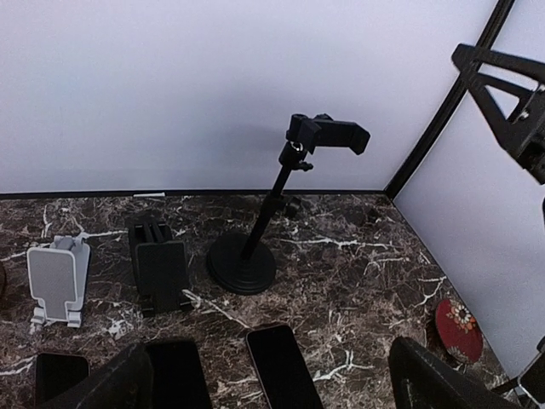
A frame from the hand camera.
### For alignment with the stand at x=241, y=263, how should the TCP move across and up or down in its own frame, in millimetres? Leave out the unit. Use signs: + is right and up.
(-42, -174)

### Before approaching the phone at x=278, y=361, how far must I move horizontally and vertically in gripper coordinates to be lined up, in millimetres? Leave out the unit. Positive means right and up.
(14, -246)

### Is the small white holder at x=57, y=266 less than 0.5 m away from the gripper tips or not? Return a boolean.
true

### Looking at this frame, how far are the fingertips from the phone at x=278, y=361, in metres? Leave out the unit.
0.303

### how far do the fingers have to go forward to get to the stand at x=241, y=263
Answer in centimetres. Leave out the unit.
30.7

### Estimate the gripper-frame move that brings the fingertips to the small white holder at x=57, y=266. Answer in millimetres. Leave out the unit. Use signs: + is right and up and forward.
(-248, -91, 162)

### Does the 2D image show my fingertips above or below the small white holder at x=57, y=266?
below

